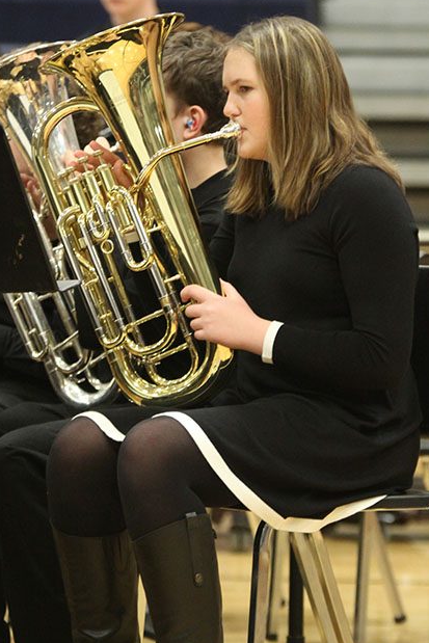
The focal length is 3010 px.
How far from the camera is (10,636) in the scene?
6514mm

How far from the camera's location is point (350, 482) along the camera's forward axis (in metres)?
5.09

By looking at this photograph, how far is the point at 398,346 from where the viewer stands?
500 centimetres

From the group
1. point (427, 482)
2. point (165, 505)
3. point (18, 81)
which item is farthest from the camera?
point (427, 482)

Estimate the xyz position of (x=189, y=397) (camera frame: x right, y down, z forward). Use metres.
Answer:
(-0.04, 0.13, 5.28)

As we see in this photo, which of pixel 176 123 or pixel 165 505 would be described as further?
pixel 176 123

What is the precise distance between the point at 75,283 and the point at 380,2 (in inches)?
410

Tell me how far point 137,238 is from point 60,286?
6.9 inches

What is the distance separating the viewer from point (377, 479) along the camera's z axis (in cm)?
518

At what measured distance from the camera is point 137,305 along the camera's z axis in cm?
561

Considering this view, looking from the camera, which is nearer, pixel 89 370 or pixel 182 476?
pixel 182 476

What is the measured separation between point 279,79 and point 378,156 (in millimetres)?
246

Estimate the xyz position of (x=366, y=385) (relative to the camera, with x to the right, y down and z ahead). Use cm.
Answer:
(25, 11, 504)

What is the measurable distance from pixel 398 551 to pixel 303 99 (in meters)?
4.44

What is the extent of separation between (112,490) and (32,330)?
33.5 inches

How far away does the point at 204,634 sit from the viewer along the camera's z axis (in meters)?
4.94

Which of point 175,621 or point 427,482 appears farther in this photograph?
point 427,482

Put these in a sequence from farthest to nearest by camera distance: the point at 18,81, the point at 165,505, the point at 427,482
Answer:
the point at 427,482 > the point at 18,81 > the point at 165,505

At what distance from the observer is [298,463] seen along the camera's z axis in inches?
197

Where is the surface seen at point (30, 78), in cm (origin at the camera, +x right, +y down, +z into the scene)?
(-35, -46, 574)

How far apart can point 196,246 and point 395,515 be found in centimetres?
488

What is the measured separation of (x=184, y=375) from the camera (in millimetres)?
5413

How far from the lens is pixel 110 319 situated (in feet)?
17.4
